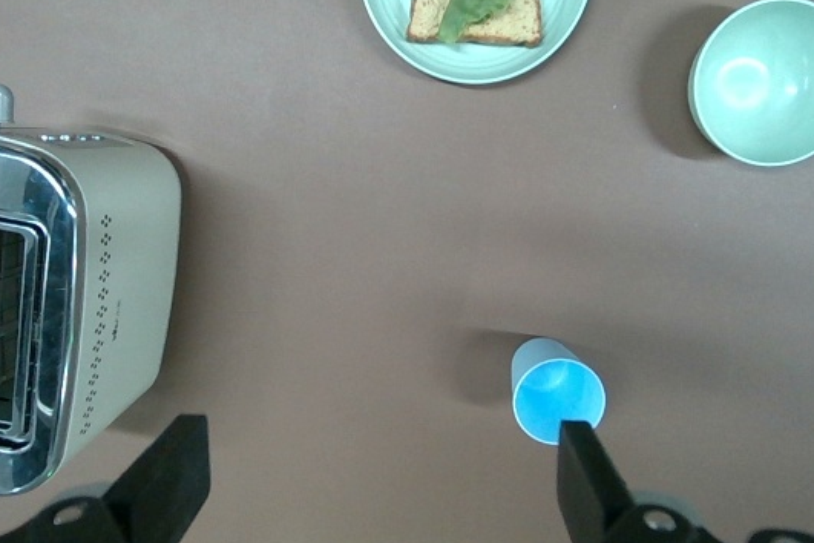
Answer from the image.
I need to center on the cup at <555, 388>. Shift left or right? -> right
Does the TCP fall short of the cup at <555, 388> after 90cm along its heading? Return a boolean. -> false
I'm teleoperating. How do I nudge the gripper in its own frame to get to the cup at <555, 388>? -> right: 13.6cm; down: 12.4cm; forward: 38.5cm
